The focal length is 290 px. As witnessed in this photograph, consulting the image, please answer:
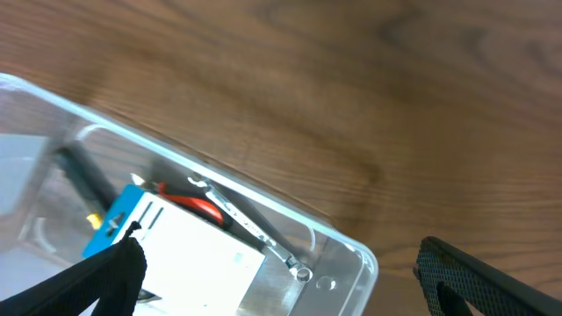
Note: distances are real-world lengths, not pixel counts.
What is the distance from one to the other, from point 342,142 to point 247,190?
140 millimetres

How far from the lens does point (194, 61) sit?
0.30 meters

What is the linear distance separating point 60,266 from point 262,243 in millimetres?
214

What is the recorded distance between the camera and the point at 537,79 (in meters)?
0.32

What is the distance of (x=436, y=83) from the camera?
1.024 feet

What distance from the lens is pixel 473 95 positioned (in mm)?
315

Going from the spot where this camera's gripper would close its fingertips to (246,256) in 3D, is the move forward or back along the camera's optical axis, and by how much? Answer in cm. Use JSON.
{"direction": "forward", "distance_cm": 18.6}

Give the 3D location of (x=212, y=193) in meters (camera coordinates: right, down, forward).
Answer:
(-0.068, 0.037, 0.290)

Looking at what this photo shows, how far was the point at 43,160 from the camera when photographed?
29.2 cm

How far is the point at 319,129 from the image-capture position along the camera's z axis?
30.7 cm

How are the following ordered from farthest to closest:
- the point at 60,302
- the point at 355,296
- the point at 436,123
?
the point at 436,123
the point at 355,296
the point at 60,302

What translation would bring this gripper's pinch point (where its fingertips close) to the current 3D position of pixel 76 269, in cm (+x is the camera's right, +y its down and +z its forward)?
(-5.1, -0.6, -2.4)

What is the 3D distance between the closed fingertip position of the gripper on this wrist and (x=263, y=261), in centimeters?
20.4

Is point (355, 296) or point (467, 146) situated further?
point (467, 146)

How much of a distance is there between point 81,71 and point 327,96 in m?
0.26

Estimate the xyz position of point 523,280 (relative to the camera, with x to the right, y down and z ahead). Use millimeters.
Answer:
(283, 143, 326)

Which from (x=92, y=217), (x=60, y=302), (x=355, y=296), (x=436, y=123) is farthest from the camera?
(x=436, y=123)

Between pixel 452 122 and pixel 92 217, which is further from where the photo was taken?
pixel 452 122

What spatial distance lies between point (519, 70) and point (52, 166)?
51.7 centimetres

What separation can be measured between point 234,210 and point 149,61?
0.18 metres

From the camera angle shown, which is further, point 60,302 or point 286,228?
point 286,228

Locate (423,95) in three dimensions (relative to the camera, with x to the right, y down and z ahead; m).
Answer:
(0.160, -0.068, 0.312)

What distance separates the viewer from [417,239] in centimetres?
31.8

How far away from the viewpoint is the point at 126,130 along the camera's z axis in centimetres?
29.4

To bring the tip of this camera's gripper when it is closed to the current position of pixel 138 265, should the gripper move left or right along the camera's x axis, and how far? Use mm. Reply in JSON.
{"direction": "left", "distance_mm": 46}

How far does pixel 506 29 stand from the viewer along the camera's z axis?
1.030 feet

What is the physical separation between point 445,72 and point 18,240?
48.9 cm
